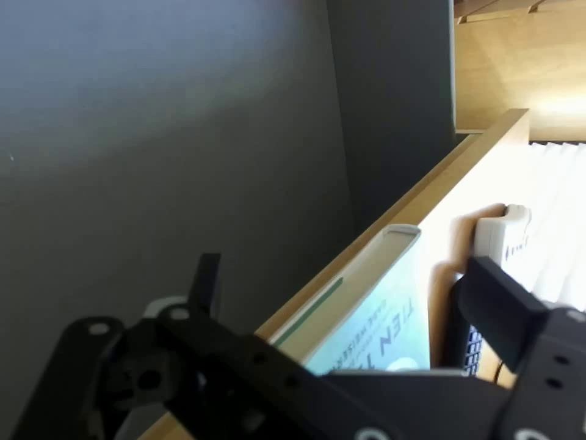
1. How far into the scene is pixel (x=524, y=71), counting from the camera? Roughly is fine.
Somewhere near 161 cm.
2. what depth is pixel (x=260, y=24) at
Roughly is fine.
The camera is 50 cm from pixel (x=260, y=24).
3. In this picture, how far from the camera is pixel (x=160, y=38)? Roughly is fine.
Roughly 40 cm from the viewpoint.
